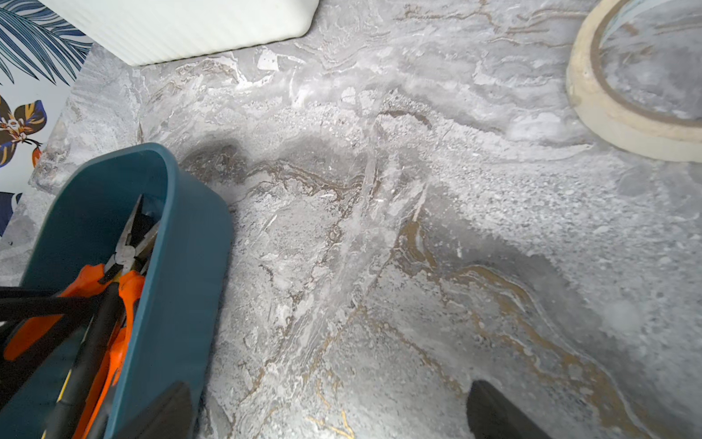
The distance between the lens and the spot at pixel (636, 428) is 118 millimetres.
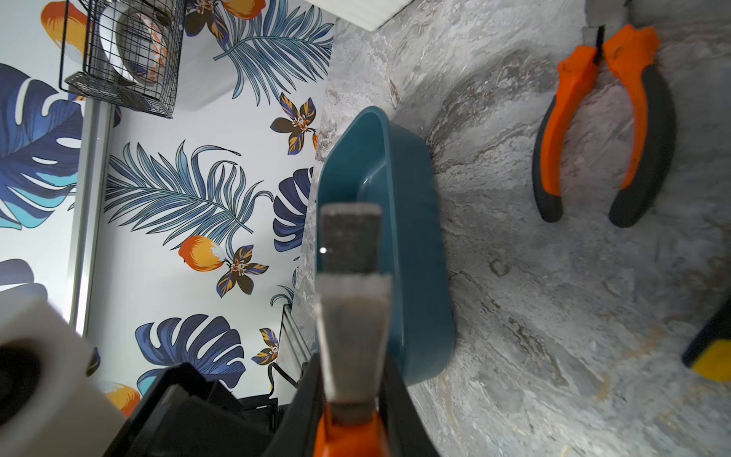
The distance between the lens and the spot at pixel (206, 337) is 592 millimetres.
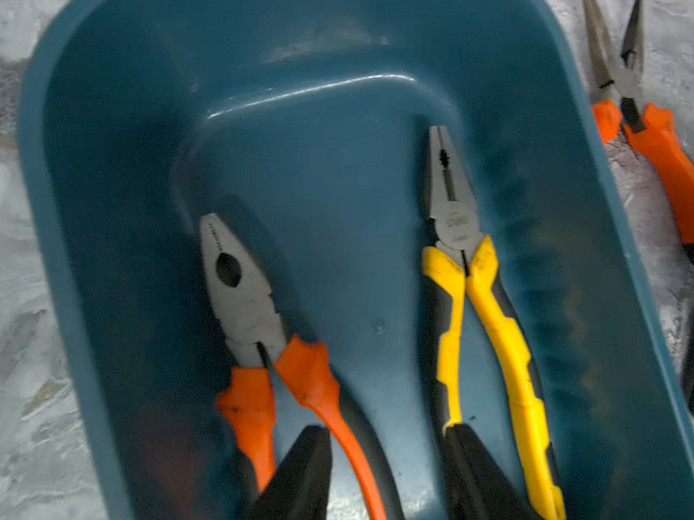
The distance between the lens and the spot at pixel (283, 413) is 155 millimetres.
